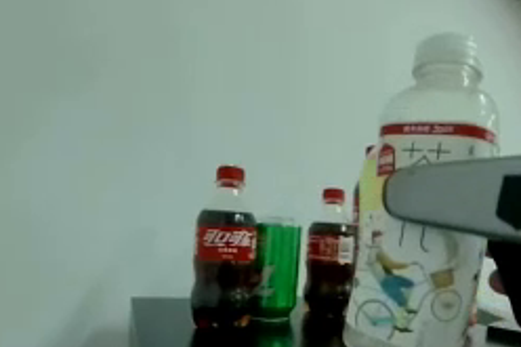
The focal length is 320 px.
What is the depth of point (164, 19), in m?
0.48
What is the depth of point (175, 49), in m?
0.49
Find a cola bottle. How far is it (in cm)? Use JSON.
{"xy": [225, 226], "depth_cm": 29.9}
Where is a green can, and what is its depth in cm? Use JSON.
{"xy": [278, 236], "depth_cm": 35.2}
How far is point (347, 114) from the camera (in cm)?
68.5
